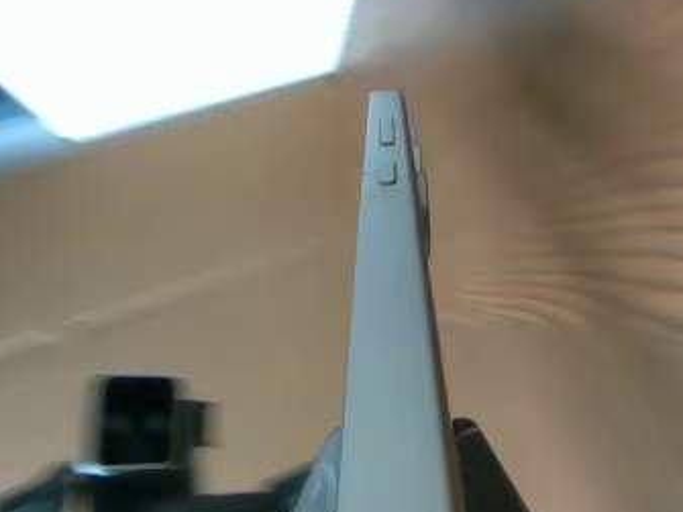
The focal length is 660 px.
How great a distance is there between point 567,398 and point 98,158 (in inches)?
25.02

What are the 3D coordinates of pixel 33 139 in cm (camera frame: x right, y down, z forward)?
(-37.2, -14.2, 82.1)

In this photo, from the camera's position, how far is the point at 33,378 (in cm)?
83.4

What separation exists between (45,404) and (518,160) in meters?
0.686

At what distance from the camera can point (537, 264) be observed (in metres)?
0.423

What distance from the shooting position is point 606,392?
383 mm

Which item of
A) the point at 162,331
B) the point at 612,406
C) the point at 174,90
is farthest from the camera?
the point at 162,331

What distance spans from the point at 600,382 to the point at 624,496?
0.263 ft

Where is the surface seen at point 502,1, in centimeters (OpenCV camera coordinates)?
(8.9, -14.0, 35.4)

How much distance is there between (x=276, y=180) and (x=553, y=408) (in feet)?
1.644

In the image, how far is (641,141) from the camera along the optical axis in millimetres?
273

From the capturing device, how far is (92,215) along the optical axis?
0.836m

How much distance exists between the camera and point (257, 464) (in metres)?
0.872

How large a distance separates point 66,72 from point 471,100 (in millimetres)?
439

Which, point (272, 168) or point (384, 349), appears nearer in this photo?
point (384, 349)

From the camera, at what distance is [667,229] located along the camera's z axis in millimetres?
275

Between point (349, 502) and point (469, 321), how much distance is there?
0.556 meters

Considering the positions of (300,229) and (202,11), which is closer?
(202,11)

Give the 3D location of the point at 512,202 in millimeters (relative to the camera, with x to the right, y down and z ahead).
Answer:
(113, -35, 429)

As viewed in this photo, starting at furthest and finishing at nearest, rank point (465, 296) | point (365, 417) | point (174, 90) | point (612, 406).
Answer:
1. point (174, 90)
2. point (465, 296)
3. point (612, 406)
4. point (365, 417)

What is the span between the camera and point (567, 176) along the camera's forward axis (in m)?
0.347

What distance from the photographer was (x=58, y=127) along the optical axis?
804 mm

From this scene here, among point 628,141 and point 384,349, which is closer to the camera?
point 384,349
